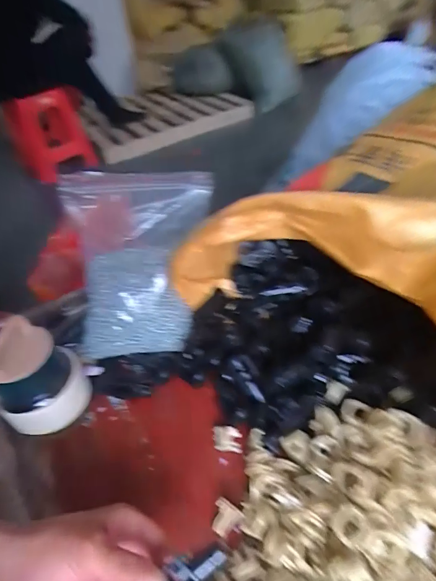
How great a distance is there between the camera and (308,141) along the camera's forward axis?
102.5 centimetres

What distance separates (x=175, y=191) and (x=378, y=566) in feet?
1.276

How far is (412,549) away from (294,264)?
1.009ft

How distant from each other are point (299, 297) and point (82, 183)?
278 millimetres

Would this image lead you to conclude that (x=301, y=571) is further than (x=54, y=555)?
Yes

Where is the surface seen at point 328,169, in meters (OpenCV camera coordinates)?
(0.158, -0.173, 0.516)

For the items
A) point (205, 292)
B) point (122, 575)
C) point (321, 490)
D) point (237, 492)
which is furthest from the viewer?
point (205, 292)

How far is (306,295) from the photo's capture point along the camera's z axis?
44.9cm

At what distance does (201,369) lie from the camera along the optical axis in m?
0.407

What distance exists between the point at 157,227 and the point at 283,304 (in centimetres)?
18.1

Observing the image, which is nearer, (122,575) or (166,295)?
(122,575)

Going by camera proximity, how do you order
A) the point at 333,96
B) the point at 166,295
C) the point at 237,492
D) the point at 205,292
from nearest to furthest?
the point at 237,492
the point at 166,295
the point at 205,292
the point at 333,96

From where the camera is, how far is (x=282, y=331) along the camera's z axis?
41.4 cm

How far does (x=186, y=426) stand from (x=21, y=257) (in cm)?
146.4

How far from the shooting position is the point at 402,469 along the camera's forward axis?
26.6 centimetres

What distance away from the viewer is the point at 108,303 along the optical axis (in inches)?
15.50

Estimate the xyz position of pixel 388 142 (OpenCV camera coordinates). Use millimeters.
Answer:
(218, -190, 462)

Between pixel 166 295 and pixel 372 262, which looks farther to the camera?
pixel 166 295

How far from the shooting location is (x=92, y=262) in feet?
1.411

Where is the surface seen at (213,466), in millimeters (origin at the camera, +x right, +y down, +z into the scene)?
(-4, 168, 345)

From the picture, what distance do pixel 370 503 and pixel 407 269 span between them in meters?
0.174

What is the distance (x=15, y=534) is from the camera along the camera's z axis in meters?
0.236

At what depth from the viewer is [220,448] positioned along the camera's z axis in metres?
0.356
